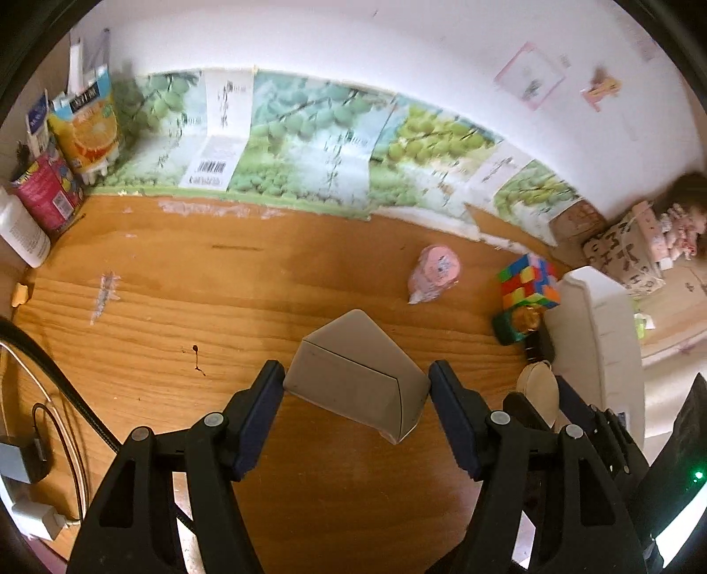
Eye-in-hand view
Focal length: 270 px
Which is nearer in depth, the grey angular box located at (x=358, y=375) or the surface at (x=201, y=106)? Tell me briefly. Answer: Pretty sure it's the grey angular box located at (x=358, y=375).
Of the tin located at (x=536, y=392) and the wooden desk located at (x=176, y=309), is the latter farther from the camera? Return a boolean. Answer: true
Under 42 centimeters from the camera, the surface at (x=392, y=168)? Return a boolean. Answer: true
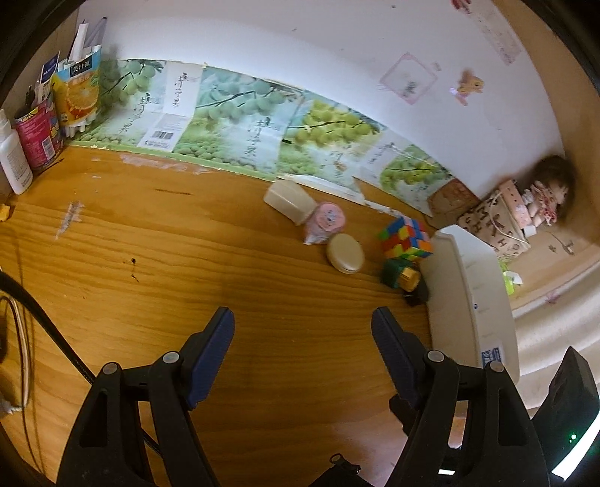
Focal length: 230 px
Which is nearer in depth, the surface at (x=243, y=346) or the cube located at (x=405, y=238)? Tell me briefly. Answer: Pretty sure it's the surface at (x=243, y=346).
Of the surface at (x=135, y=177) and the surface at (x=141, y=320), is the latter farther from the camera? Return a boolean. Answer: false
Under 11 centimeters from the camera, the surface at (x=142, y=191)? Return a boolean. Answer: false
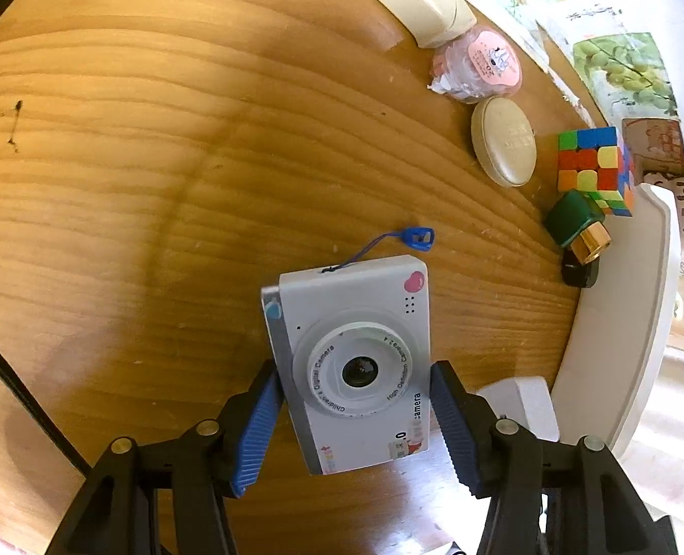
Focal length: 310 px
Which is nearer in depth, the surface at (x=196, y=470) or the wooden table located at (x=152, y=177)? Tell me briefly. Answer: Pretty sure it's the surface at (x=196, y=470).
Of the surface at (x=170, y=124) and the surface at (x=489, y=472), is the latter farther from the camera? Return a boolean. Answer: false
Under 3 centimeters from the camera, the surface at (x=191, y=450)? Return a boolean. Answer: false
